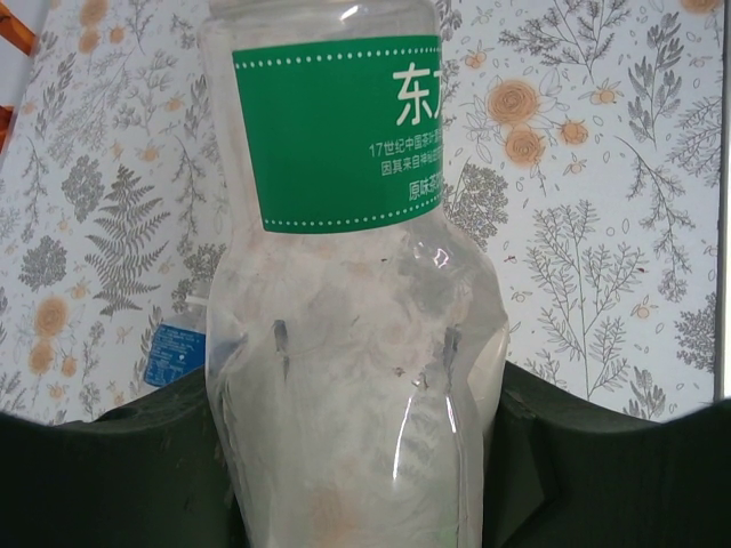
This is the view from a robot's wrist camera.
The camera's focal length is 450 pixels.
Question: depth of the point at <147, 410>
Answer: From where the picture was taken, the point at <147, 410> is about 76mm away.

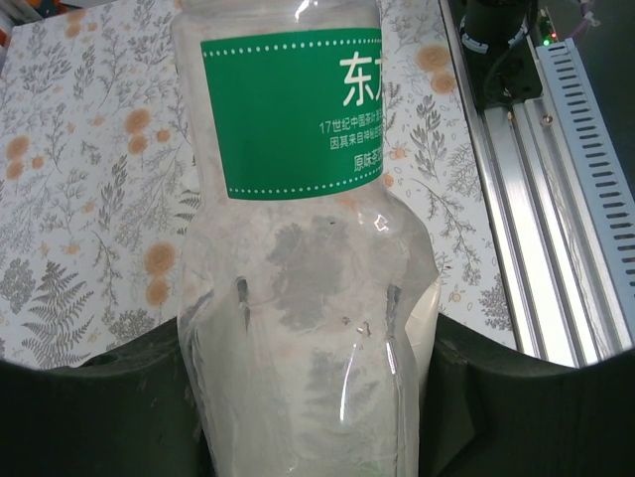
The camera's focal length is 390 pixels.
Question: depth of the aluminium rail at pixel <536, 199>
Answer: From where the picture was taken, the aluminium rail at pixel <536, 199> is about 391mm away.

